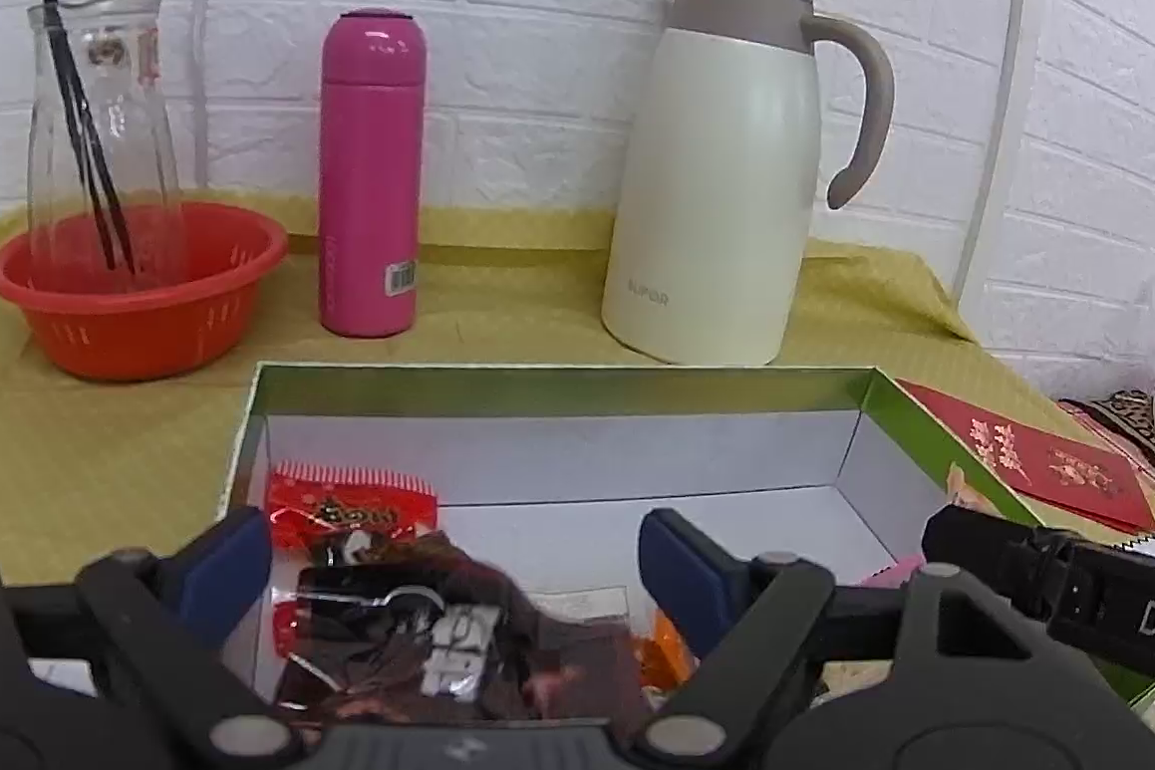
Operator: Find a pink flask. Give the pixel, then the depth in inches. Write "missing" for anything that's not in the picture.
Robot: <373, 174>, 16.6 in
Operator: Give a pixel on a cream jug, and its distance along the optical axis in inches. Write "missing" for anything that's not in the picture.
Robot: <732, 166>, 16.1 in
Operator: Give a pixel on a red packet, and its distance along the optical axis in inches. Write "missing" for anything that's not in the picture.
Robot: <348, 505>, 10.8 in
